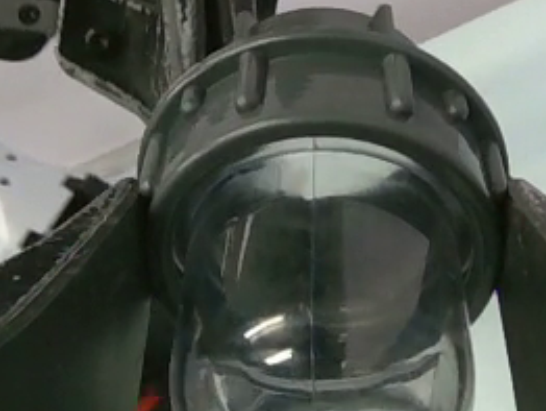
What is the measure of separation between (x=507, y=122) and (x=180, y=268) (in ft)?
1.694

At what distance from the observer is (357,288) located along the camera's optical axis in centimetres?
12.8

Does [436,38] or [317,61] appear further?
[436,38]

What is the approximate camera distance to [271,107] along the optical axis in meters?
0.132

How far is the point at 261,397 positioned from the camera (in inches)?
5.12

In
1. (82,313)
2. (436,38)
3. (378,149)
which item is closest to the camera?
(82,313)

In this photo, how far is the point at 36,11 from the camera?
23.5cm

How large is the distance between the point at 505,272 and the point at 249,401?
0.156 feet

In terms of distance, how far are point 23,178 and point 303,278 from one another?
40.9 cm

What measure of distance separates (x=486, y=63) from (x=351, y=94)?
578mm

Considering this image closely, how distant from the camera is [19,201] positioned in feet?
1.625

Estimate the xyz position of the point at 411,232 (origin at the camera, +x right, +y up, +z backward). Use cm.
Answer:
(2.2, -0.4, -13.0)

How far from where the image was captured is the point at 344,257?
12.9cm

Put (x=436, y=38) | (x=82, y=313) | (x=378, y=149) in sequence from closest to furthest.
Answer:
1. (x=82, y=313)
2. (x=378, y=149)
3. (x=436, y=38)

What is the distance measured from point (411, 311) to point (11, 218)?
40.0 centimetres

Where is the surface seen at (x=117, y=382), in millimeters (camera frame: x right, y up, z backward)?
(-22, -25, -122)

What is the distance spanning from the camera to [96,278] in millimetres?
110

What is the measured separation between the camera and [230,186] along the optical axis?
0.436ft

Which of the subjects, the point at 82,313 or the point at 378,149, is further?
the point at 378,149

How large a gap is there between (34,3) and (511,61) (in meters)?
0.511

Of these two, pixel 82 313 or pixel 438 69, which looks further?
pixel 438 69

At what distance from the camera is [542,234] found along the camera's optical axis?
0.375 ft

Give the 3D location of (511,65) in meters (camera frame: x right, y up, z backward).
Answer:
(0.199, 0.116, -0.657)
